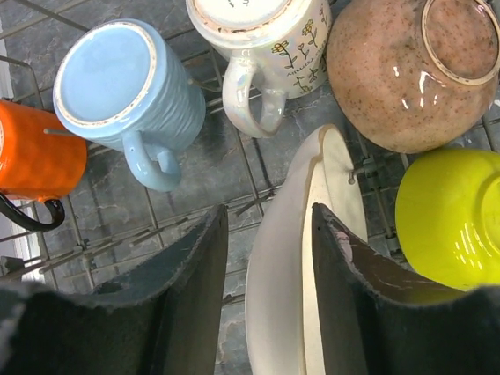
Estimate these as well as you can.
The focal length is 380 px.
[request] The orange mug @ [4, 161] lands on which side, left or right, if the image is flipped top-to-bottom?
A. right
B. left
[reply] B. left
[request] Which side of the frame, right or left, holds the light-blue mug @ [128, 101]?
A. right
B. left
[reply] B. left
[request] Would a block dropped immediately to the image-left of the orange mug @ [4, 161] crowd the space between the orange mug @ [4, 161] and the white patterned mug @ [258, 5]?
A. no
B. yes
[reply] A. no
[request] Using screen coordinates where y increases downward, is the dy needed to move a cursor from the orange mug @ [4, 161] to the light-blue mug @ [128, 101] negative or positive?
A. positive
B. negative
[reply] B. negative
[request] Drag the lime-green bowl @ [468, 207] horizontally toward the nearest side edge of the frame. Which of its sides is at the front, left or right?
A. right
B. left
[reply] A. right
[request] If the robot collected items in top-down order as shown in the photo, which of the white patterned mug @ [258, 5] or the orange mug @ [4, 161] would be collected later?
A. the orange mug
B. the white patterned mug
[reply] A. the orange mug
